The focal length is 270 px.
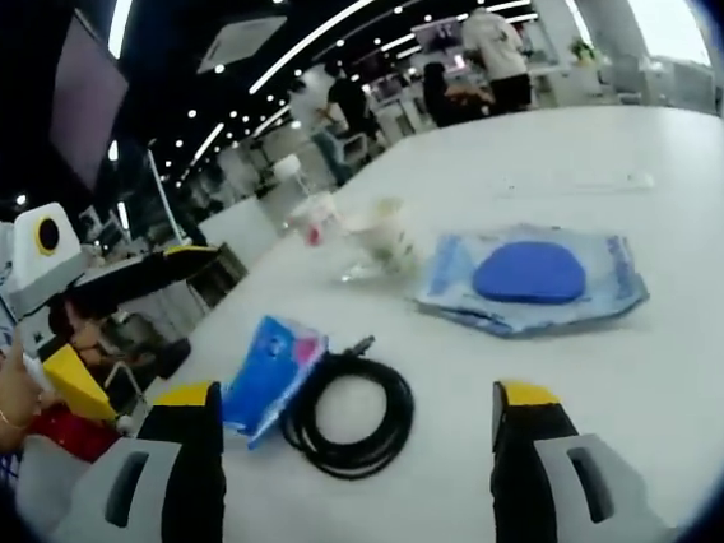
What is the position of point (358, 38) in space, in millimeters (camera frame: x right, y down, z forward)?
(-21, -4100, 3463)

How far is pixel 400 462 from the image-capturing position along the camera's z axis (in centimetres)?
15.0

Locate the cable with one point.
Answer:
(349,413)

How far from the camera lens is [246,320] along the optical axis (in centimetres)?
40.7

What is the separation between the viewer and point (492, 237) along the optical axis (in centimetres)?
26.8

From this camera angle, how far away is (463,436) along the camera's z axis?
0.480ft

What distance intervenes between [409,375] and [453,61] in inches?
129.66

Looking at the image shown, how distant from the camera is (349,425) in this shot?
0.627 feet

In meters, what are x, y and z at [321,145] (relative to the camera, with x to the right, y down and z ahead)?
(-0.495, -1.570, 3.102)

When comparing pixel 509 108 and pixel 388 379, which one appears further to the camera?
pixel 509 108

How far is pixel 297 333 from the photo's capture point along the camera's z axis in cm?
26.9

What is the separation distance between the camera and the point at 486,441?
0.135 metres

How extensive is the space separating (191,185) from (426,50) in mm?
4347

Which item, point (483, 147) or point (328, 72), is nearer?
point (483, 147)

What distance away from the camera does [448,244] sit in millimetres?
283

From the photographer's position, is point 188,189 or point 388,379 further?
point 188,189

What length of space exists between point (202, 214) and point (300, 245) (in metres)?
4.679

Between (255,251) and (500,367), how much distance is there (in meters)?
2.053
